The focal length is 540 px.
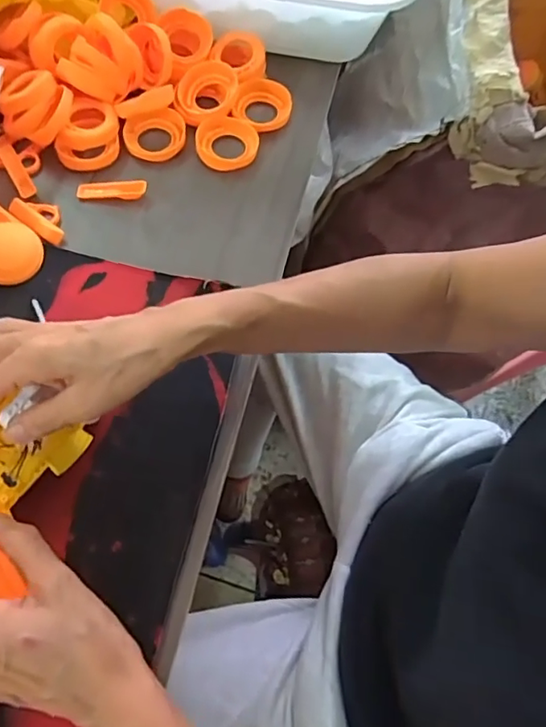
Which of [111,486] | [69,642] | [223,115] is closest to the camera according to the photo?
[69,642]

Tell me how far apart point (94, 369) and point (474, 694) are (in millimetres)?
236

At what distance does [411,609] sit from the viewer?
0.345 m

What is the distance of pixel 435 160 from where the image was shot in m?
0.638

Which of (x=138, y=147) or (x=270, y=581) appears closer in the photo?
(x=138, y=147)

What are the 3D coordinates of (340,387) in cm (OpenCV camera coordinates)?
(6.3, 2.0, 55.0)

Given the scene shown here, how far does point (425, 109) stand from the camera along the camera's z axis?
667 millimetres

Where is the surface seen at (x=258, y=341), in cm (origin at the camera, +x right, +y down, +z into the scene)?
(-1.1, -1.6, 35.1)

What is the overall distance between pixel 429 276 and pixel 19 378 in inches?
10.42

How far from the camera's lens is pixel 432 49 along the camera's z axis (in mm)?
660

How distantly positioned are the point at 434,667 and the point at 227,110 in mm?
456

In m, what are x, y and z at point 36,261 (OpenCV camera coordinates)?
(-0.197, -0.085, 0.425)

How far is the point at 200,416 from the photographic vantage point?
39.2 cm

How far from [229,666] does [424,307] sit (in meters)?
0.314

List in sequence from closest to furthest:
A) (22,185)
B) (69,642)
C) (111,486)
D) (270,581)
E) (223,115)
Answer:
1. (69,642)
2. (111,486)
3. (22,185)
4. (223,115)
5. (270,581)

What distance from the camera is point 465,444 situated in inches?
19.77

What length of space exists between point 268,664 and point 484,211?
21.84 inches

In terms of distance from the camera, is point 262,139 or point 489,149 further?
point 489,149

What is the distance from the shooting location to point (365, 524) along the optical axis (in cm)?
48.0

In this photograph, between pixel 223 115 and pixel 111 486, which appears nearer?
pixel 111 486

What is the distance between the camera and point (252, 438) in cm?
78.3

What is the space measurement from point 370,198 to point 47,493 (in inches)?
20.58

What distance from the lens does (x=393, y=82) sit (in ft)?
2.290
